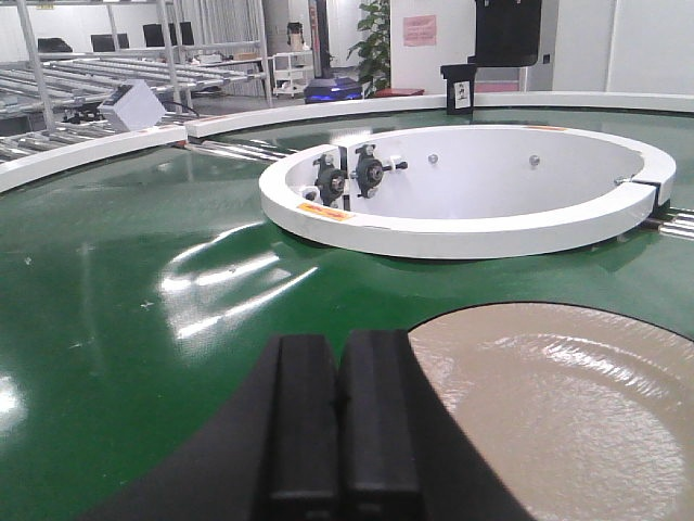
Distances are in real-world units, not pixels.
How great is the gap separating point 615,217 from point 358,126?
85.6 cm

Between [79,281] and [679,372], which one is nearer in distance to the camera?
[679,372]

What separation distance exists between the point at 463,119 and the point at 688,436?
1.18m

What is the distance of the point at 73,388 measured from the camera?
15.63 inches

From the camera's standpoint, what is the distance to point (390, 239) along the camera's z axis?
571mm

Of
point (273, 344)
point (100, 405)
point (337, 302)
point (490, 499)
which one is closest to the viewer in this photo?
point (490, 499)

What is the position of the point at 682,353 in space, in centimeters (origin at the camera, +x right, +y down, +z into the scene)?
(20.8, 6.7, 32.2)

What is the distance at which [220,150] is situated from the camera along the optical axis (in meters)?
1.16

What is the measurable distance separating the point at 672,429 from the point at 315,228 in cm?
40.3

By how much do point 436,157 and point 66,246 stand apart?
0.71 meters

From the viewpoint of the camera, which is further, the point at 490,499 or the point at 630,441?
the point at 630,441

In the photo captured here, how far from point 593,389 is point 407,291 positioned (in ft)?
0.69

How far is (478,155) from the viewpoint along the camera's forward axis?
1079 millimetres

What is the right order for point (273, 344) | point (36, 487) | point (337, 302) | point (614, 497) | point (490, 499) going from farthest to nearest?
point (337, 302), point (36, 487), point (614, 497), point (273, 344), point (490, 499)

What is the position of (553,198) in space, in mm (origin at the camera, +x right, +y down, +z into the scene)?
(406, -79, 998)

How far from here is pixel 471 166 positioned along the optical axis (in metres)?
1.09

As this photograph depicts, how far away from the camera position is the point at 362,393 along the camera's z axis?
9.2cm

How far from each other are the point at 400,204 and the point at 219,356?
72.2 centimetres

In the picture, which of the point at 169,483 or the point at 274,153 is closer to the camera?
the point at 169,483

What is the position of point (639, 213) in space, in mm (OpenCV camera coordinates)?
(345, -31, 611)

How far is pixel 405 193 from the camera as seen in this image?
1092 millimetres

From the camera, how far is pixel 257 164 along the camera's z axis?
102.5 cm

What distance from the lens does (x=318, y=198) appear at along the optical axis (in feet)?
3.09
